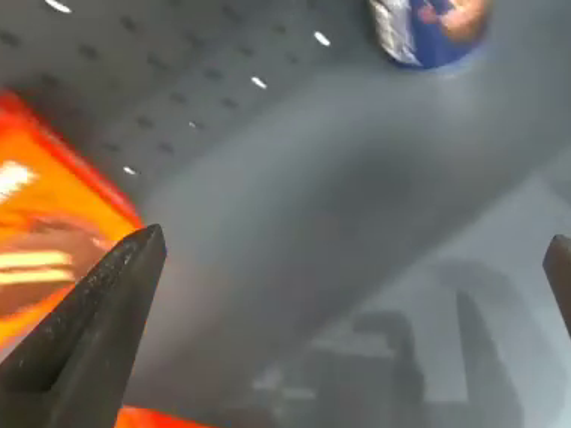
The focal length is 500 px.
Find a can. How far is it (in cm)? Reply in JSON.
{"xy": [427, 29], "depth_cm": 26.7}
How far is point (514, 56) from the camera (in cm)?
29.8
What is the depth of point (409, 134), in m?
0.29
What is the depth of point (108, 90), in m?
0.27
